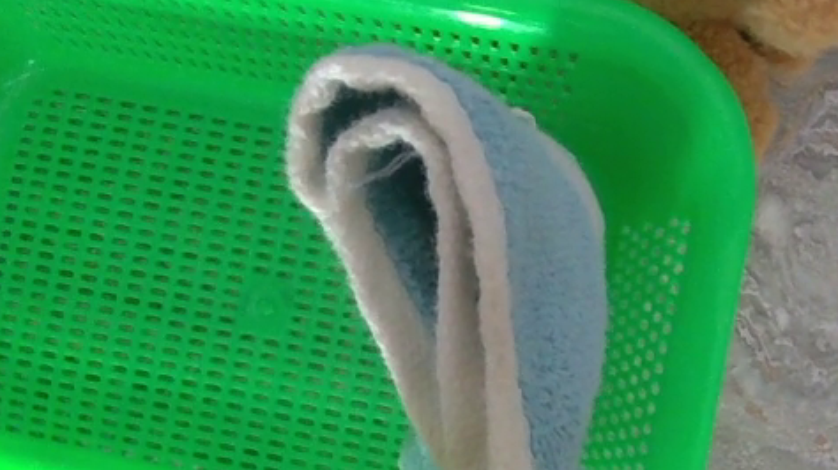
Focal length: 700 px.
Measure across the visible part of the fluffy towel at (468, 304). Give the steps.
True size ≈ 2.9 cm
Endpoints: (376, 339), (603, 255)
Size in pixels = √((603 - 376)² + (339 - 255)²) = 242 px
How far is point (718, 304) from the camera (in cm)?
23.0
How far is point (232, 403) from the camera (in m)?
0.331
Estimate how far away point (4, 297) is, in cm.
33.3
